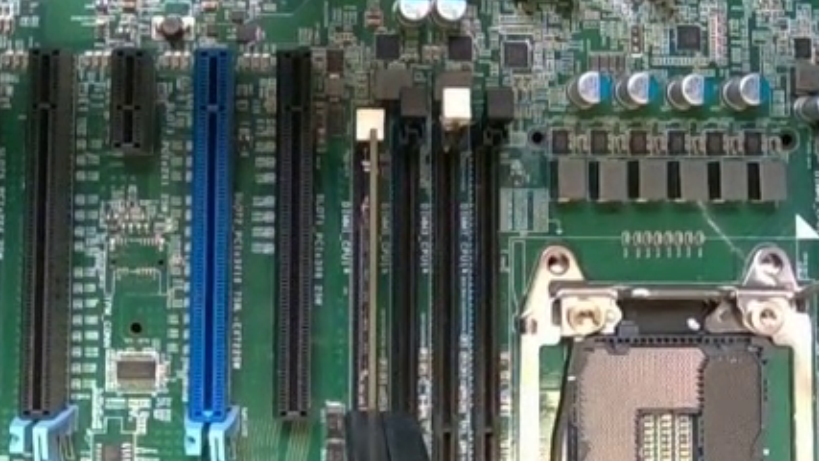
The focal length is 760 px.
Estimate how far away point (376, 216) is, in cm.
19.3
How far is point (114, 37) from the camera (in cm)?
19.6
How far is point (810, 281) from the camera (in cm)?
19.6
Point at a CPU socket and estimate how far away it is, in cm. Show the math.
Position in the image: (662, 417)
Edge pixels: (518, 412), (814, 412)
Apparent size = 814 - 518 = 296 px
Actual size ≈ 7.7 cm
Depth = focal length × actual size / apparent size = 760 × 7.7 / 296 = 19.8 cm
